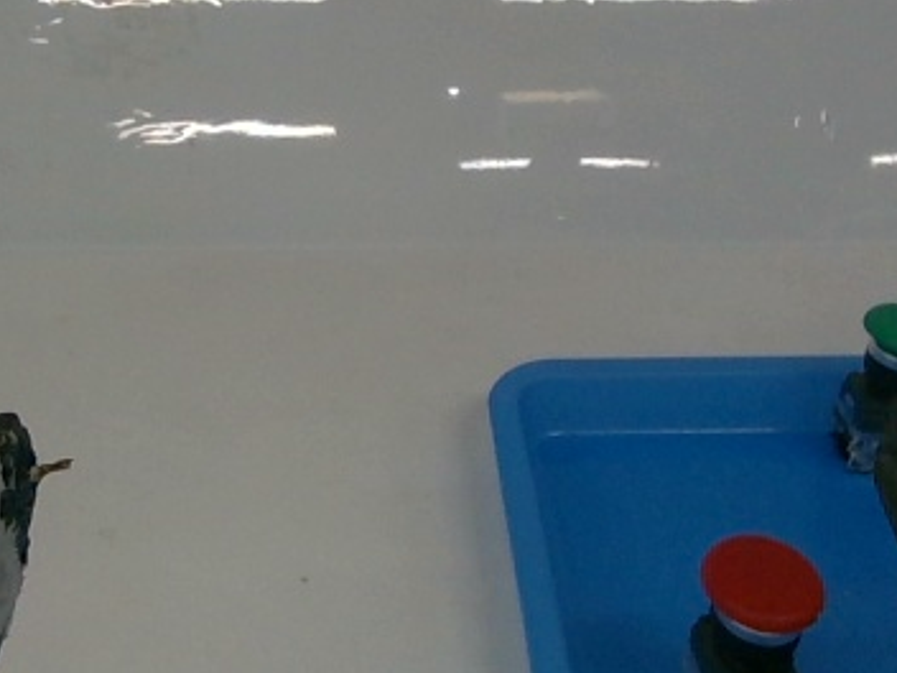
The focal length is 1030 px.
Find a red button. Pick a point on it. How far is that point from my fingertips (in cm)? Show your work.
Where the fingertips would meet: pixel (464, 447), depth ≈ 10.0 cm
Red button: pixel (765, 585), depth ≈ 32.7 cm
Forward = object depth − fingertip depth = 32.7 − 10.0 = 22.7 cm
Right of the fingertips ≈ 11.6 cm
Down from the fingertips ≈ 9.6 cm
Distance = √(forward² + right² + down²) = √(22.7² + 11.6² + 9.6²) = 27.2 cm
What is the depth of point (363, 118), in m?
0.67
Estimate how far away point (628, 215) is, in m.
0.68
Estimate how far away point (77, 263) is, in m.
0.65
